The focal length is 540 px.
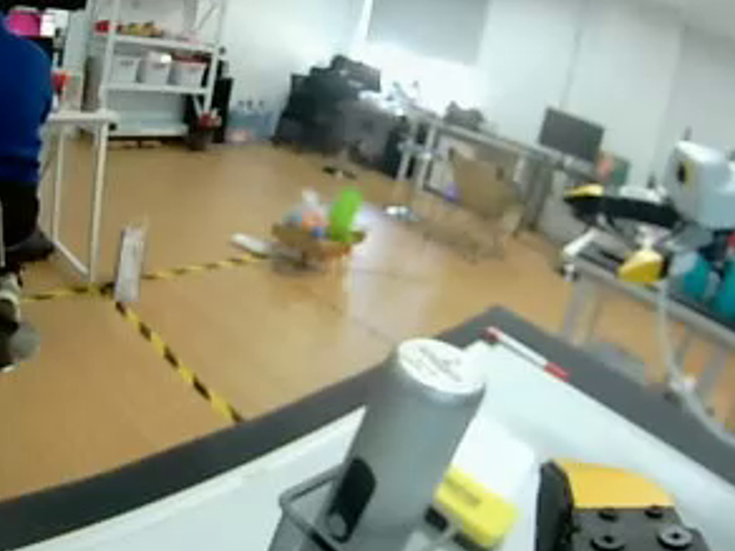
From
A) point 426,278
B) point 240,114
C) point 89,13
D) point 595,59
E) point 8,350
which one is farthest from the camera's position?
point 240,114

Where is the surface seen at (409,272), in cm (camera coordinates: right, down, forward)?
(25.3, -1.3, 323.1)

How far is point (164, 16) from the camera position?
167.09 inches

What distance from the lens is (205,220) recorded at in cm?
307.8

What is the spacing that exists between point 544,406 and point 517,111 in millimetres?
4979

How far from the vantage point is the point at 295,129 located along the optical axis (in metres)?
5.639

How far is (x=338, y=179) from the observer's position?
497.1cm

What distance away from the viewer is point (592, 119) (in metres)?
4.718

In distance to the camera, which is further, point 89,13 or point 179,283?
point 89,13

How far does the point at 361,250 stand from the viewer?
10.980 ft

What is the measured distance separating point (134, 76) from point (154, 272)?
2.680m

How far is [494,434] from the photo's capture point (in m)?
0.546

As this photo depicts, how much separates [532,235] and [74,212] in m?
4.056

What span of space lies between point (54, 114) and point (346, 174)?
3.764m

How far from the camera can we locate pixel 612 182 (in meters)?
4.642

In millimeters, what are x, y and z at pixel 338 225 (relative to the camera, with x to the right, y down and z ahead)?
(-155, -271, 2880)

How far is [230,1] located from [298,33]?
909 mm

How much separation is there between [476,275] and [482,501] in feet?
10.472

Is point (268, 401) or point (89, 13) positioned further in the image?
point (89, 13)

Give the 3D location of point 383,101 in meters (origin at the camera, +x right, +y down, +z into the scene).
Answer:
(0.215, -1.755, 5.272)

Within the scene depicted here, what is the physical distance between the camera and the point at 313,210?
2.726 m

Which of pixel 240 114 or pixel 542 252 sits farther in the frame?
pixel 240 114

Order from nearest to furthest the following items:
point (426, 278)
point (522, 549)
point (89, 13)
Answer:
point (522, 549) < point (426, 278) < point (89, 13)
